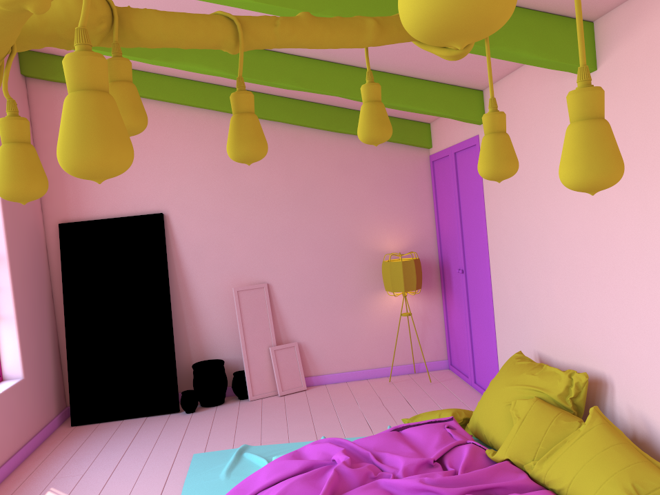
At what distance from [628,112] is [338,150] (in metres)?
4.13

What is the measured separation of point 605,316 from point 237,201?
439 cm

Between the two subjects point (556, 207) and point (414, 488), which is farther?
point (556, 207)

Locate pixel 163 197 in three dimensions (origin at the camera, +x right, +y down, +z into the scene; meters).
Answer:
(-1.91, -0.57, 6.98)

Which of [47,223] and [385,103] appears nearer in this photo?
[385,103]

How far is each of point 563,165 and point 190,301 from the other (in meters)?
6.40

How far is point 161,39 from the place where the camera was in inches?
56.7

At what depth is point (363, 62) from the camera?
202 inches

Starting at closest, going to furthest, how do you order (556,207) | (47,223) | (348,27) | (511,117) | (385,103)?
(348,27) → (556,207) → (511,117) → (385,103) → (47,223)

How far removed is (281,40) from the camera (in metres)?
1.56

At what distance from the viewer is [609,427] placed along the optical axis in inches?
133

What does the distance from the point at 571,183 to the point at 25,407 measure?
20.0ft

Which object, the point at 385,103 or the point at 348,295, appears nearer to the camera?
the point at 385,103

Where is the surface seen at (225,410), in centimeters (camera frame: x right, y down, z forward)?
(-113, 176, 658)

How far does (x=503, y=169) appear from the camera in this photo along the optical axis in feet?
4.98

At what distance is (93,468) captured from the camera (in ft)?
17.2

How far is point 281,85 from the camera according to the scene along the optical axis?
5.26 metres

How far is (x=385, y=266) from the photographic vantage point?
6925 mm

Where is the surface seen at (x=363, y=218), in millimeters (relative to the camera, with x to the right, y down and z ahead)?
(390, -337, 7228)

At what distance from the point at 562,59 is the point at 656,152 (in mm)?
815

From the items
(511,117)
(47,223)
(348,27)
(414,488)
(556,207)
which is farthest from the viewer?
(47,223)

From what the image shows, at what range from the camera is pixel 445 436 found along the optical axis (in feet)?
13.7

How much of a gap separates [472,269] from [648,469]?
327 centimetres
